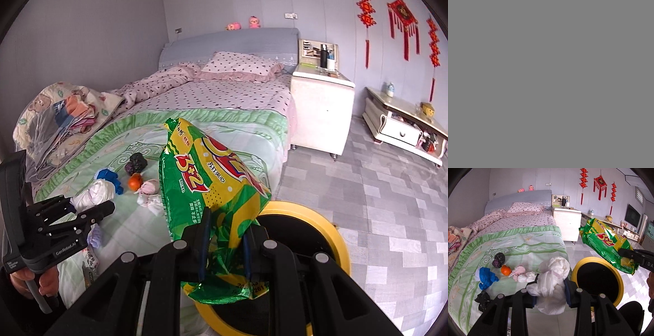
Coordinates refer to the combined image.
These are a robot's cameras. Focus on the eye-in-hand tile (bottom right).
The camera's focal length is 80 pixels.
The distance between the lens and the green bedspread at [525, 245] is 46.9 centimeters.
From the viewpoint of this photo, the yellow-rimmed bin at [595, 261] is 36.3 centimeters away.
The direct distance between the yellow-rimmed bin at [595, 261] and the green bedspread at [525, 245] works out to 41.7 centimeters.
The depth at the white crumpled bag at [553, 278] is 9.1 centimeters.
From the viewpoint of this photo, pixel [543, 225] is 78.1 centimeters away.
The vector from pixel [543, 225] to pixel [602, 306] has a length of 82.8 centimeters.
The depth at pixel [540, 304] is 8.2 centimeters.
The actual distance between pixel [519, 205] and the white crumpled bag at [553, 278] is close to 183.2 centimeters.
